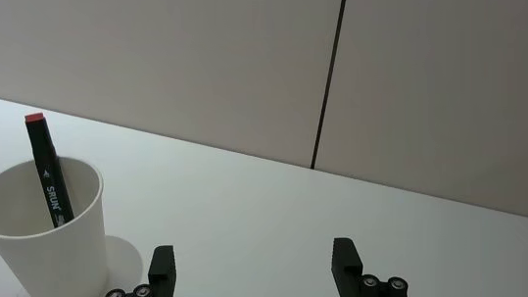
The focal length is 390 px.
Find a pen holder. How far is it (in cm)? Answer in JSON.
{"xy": [58, 263], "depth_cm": 27.6}
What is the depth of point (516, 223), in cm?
44.4
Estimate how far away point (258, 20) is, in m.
0.414
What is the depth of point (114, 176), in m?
0.479
